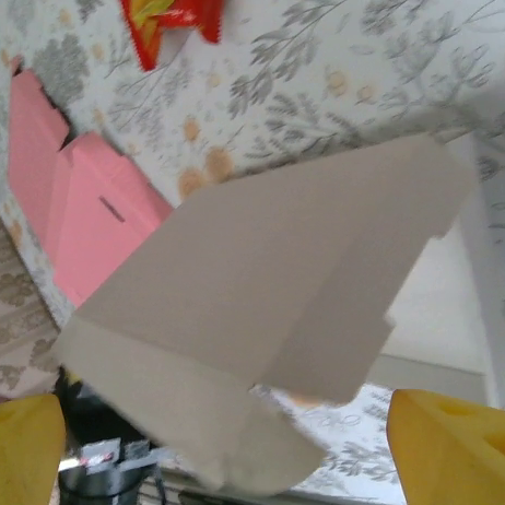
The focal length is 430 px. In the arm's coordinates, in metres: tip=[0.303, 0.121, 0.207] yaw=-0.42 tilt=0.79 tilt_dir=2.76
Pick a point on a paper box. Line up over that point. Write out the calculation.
Paper box: pixel (267, 282)
Spot straight below the gripper: (382, 283)
Offset right in the picture ~ -0.039 m
Offset up in the picture ~ -0.011 m
Picture right, in the arm's axes = (cos(yaw), sin(yaw)) = (cos(-0.42), sin(-0.42)) = (0.913, -0.408)
Picture up, in the arm's axes = (-sin(yaw), cos(yaw)) = (0.408, 0.913)
Move = offset right * picture right + offset up * picture up = -0.039 * (0.913, -0.408) + (-0.011) * (0.408, 0.913) = (-0.040, 0.006) m
Goal = tip + move = (0.303, 0.121) + (-0.040, 0.006) = (0.263, 0.127) m
Length of the move = sqrt((-0.040)**2 + 0.006**2) = 0.040 m
Already lined up (within 0.02 m)? 0.040 >= 0.02, so no
